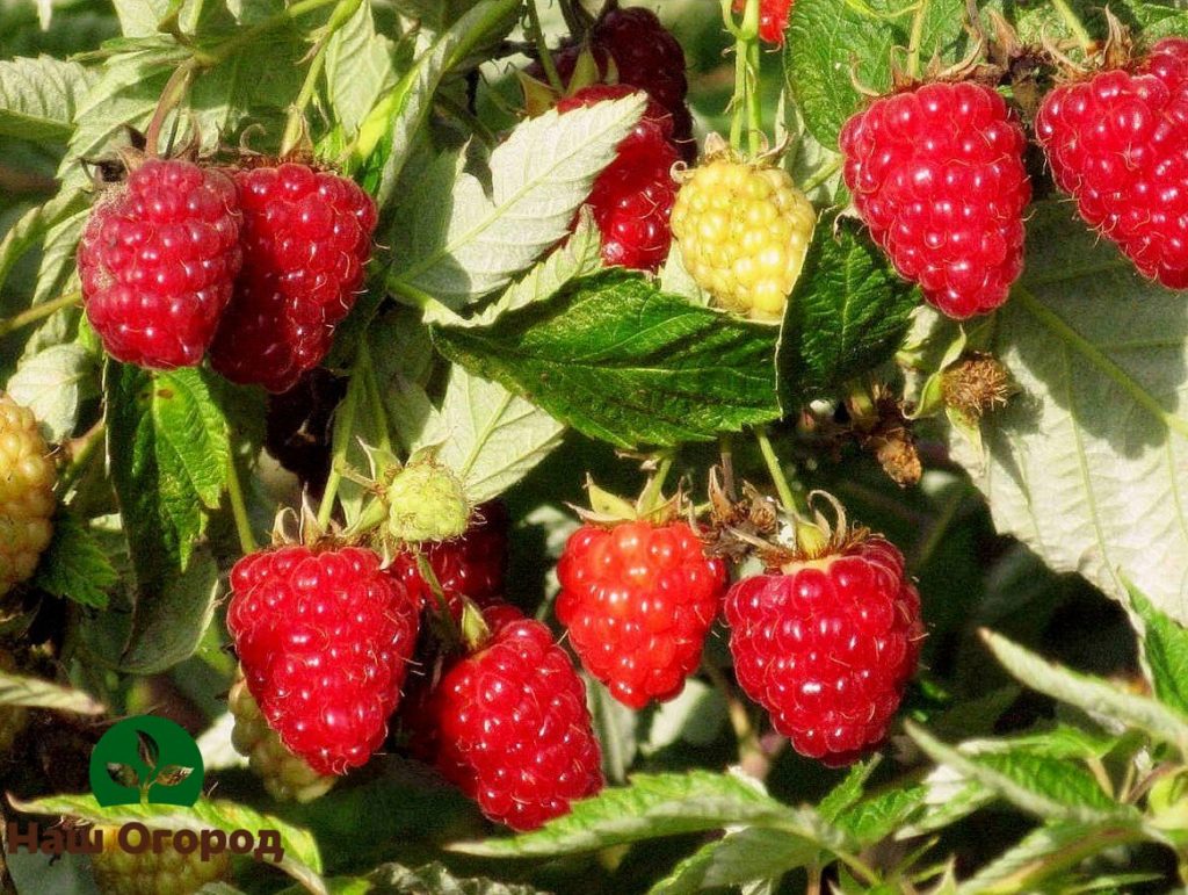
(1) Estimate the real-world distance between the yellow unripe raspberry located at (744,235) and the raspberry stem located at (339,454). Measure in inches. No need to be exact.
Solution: 2 inches
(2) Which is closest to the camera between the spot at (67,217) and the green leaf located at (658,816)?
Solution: the green leaf located at (658,816)
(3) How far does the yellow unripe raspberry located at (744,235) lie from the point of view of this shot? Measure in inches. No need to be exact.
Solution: 11 inches
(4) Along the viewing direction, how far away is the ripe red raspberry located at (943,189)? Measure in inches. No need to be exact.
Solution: 11 inches
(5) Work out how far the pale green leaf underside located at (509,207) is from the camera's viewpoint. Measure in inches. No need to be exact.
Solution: 12 inches
